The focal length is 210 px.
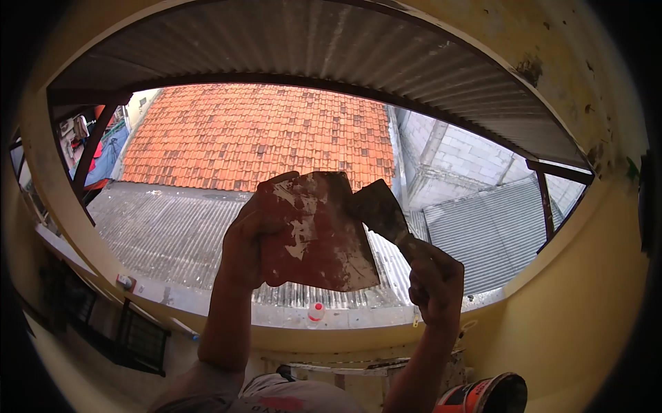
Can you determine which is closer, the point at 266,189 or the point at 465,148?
the point at 266,189

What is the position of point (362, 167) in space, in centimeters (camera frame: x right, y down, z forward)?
(69.8, -79.5, 455.6)

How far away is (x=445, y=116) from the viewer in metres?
1.138

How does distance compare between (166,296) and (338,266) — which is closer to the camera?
(338,266)

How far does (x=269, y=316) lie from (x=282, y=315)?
80 millimetres

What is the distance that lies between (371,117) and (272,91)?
2.653 metres

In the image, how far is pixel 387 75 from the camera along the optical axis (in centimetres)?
80.3

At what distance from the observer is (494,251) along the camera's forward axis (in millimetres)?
3397

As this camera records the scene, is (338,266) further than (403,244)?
No

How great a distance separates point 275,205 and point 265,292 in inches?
89.69

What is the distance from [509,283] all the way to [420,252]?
6.152ft

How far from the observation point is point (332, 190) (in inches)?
11.72

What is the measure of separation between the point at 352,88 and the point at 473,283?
4270 millimetres

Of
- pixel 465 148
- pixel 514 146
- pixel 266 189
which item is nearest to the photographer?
pixel 266 189

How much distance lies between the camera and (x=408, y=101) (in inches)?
43.18

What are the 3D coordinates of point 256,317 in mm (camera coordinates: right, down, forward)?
(-437, 676, 1086)

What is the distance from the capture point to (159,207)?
2.959 m

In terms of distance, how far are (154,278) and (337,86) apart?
2953 mm

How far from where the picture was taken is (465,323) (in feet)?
4.956

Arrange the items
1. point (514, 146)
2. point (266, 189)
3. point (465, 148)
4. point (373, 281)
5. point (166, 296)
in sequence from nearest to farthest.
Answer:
point (373, 281) < point (266, 189) < point (166, 296) < point (514, 146) < point (465, 148)

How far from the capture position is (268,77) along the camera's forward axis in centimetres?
98.4

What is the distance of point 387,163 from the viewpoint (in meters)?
4.754

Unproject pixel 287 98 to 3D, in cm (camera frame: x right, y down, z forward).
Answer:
(-108.7, -271.1, 488.1)
